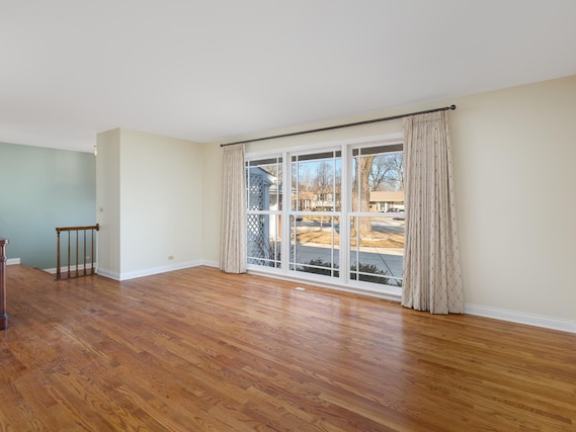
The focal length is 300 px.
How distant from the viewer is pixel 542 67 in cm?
277

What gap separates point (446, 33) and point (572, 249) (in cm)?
244

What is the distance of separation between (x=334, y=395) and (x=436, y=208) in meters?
2.47

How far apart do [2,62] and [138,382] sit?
2984mm

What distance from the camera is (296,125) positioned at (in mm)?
4816

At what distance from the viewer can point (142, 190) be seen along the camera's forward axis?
16.9 feet

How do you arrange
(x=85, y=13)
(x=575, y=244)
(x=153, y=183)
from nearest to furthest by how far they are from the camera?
(x=85, y=13), (x=575, y=244), (x=153, y=183)

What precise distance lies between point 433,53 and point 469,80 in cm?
82

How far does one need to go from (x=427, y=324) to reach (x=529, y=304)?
1.08 metres

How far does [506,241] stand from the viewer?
327 centimetres

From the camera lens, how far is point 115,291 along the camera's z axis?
4.24m

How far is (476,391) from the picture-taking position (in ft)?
6.68

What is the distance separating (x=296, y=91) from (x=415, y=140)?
1.59 meters

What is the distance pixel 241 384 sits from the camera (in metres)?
2.06

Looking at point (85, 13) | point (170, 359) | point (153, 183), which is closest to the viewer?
point (85, 13)

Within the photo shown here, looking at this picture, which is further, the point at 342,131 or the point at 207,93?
the point at 342,131

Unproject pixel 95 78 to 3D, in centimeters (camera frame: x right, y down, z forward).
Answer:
(-194, -139, 293)

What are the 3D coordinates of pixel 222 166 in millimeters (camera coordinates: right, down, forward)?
(-1288, -967, 5725)

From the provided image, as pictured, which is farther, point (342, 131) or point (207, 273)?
point (207, 273)

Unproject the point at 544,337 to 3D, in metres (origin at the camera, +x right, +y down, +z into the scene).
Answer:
(2.43, 1.15, 2.87)

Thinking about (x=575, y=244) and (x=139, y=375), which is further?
(x=575, y=244)

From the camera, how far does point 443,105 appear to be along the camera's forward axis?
3593 millimetres

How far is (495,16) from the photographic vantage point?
2041 mm
